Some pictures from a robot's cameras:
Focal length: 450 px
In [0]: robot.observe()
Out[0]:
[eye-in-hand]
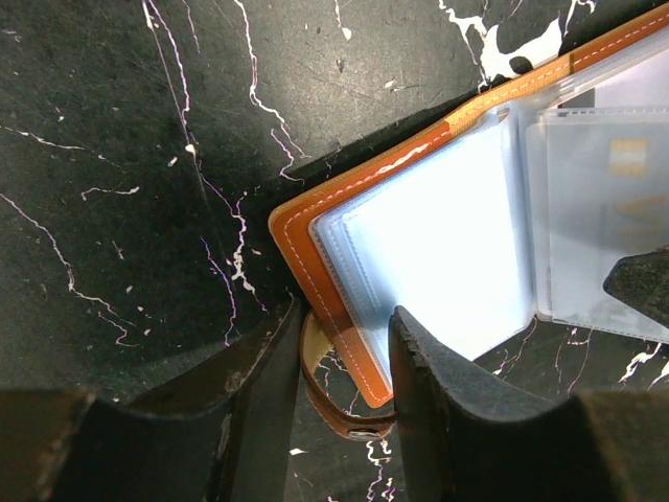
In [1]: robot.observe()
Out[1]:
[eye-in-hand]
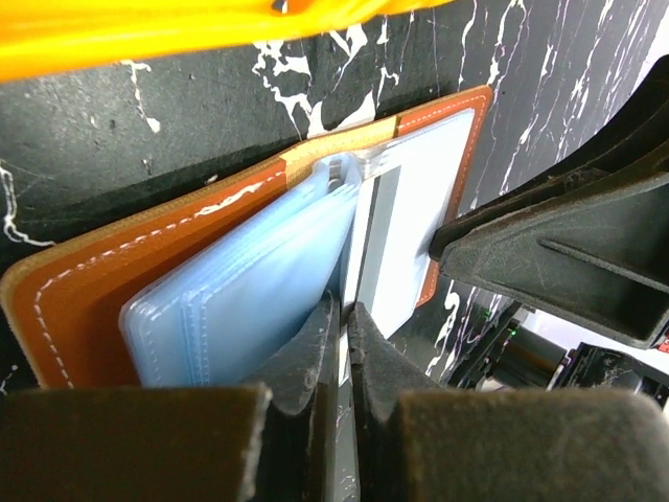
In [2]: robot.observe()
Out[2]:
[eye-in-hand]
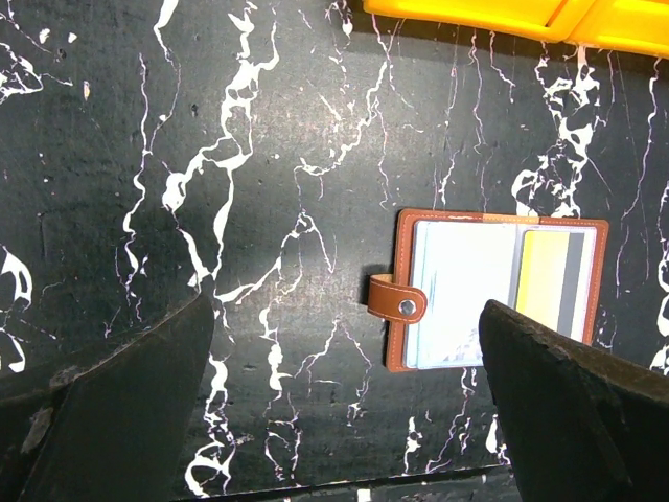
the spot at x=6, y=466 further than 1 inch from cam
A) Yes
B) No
A
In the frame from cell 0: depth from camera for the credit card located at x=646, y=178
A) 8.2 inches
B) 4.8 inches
B
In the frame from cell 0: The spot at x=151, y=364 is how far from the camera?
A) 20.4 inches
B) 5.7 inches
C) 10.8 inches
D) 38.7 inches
B
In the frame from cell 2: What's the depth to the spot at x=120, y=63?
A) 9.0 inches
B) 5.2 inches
A
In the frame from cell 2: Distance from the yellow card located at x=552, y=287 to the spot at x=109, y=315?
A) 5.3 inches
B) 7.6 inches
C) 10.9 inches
C
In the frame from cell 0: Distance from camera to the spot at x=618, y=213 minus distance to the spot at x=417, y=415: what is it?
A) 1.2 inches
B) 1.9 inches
B
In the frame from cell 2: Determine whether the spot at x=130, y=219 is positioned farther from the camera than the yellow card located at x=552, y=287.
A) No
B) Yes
A
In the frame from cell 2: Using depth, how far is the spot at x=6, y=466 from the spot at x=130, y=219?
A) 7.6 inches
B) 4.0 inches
A
